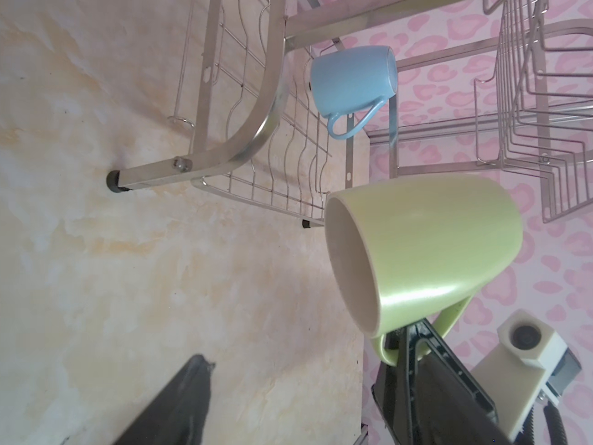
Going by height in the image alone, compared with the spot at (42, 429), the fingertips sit higher.
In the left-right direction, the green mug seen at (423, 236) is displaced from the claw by 60 mm to the right.
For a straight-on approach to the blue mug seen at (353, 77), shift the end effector 62 mm to the right and 41 mm up.
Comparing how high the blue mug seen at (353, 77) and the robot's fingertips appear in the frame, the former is higher.
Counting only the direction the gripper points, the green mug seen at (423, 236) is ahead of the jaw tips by 70 mm.
